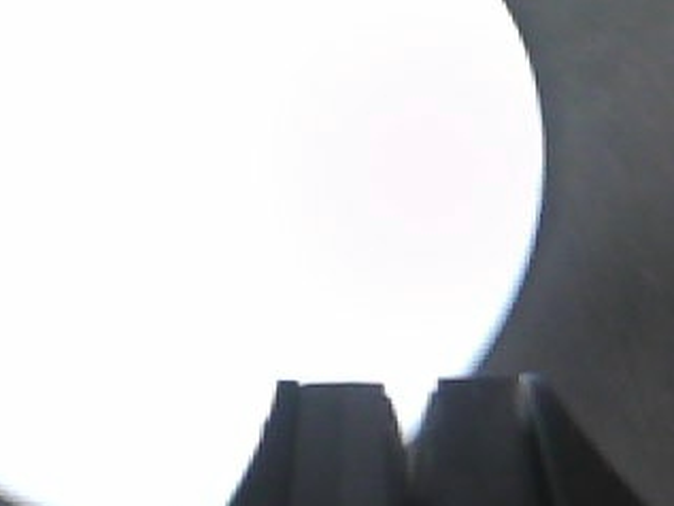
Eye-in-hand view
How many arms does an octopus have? An octopus has eight arms.
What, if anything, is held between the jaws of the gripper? Nothing
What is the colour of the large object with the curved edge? White
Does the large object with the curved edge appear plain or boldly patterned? Plain
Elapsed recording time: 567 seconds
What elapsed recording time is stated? 567 seconds
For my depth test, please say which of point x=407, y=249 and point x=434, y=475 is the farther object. The farther one is point x=407, y=249.
